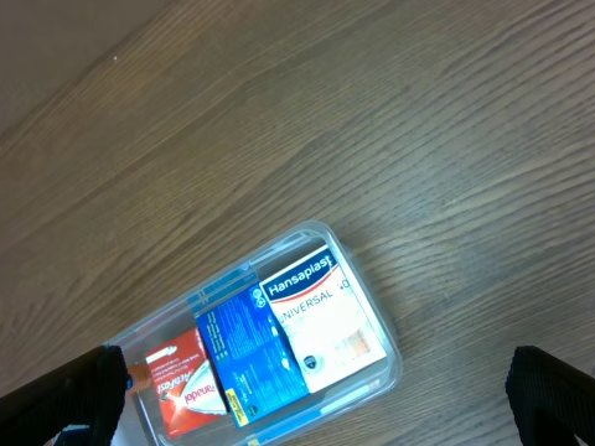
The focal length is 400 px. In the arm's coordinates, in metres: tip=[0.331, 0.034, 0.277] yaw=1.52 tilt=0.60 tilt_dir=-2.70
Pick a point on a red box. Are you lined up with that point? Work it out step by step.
Red box: at (186, 389)
Going straight down, the gripper lands at: (409, 289)
Gap right in the picture ≈ -0.212 m
Gap up in the picture ≈ -0.102 m
Picture right, in the arm's axes = (cos(yaw), sin(yaw)) = (cos(1.52), sin(1.52)) = (0.051, 0.999)
Picture up, in the arm's axes = (-sin(yaw), cos(yaw)) = (-0.999, 0.051)
Move = gap right · picture right + gap up · picture up = -0.212 · (0.051, 0.999) + (-0.102) · (-0.999, 0.051) = (0.091, -0.217) m
Goal = tip + move = (0.331, 0.034) + (0.091, -0.217) = (0.422, -0.183) m
Distance to move = √(0.091² + (-0.217)²) = 0.235 m
Lined up (within 0.02 m)? 0.235 ≥ 0.02, so no
